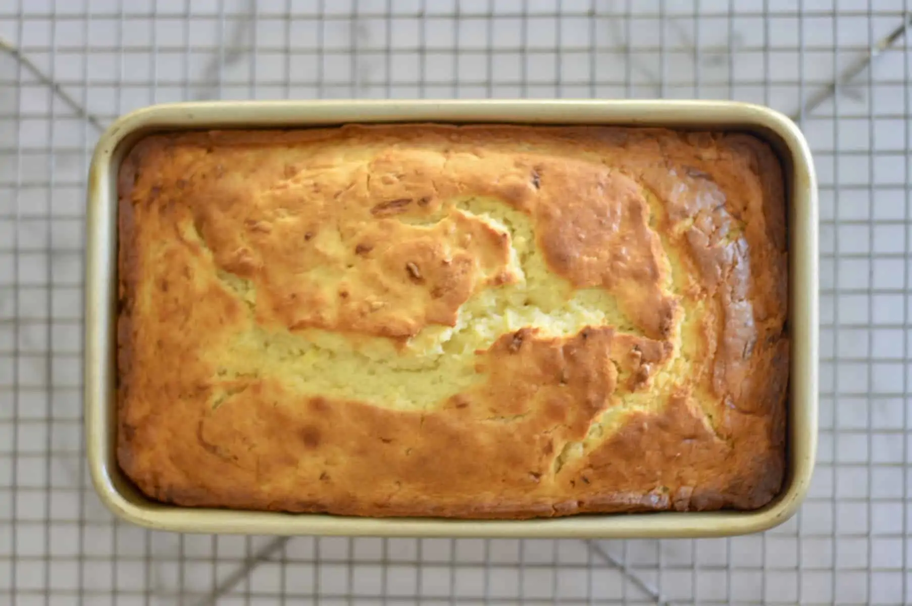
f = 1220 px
true length of the metal loaf pan at (446, 111): 0.240 m
the loaf of bread at (455, 320) major axis length: 0.220 m
width of the loaf of bread at (455, 320): 0.129 m
the metal loaf pan at (446, 111) width across: 0.142 m
